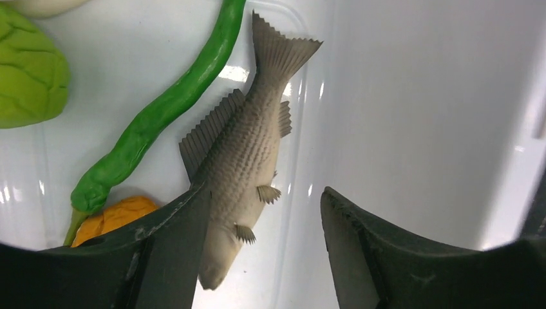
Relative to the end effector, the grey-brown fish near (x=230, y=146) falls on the left.
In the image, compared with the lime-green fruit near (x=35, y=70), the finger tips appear lower.
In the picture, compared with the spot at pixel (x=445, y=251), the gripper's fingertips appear higher.
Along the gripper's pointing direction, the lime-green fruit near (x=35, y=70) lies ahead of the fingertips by 4.7 centimetres.
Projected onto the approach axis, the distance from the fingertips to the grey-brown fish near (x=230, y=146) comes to 5.6 centimetres.
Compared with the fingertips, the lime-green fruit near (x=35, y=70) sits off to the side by 12.3 centimetres left.
